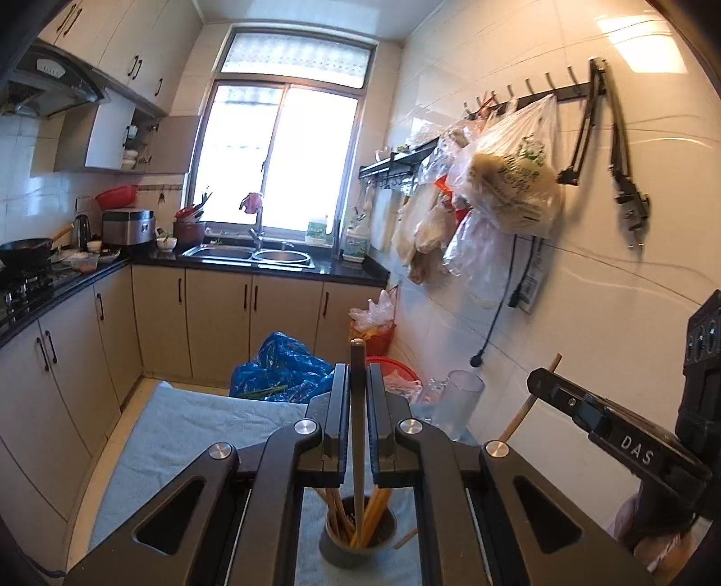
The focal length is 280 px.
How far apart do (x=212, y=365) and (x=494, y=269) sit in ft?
4.83

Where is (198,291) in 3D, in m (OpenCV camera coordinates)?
(-0.827, -0.047, 1.259)

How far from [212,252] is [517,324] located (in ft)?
5.03

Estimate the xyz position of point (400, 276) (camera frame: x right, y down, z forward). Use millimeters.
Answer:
(205, -116, 1332)

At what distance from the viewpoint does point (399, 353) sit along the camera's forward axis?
49.93 inches

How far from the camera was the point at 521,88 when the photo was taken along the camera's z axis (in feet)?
1.69

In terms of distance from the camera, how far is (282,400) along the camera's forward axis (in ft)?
2.27

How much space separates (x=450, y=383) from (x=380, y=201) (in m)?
1.35

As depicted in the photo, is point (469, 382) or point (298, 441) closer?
point (298, 441)

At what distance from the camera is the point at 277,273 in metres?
1.34

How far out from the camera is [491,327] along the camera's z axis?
2.259ft

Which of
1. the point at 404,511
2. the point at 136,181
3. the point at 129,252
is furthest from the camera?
the point at 136,181

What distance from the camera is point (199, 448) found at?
0.37 metres

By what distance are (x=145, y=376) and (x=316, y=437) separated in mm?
1879

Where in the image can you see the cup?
[358, 543]

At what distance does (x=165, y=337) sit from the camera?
4.221 feet

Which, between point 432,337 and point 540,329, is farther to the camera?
point 432,337

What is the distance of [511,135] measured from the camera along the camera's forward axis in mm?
441
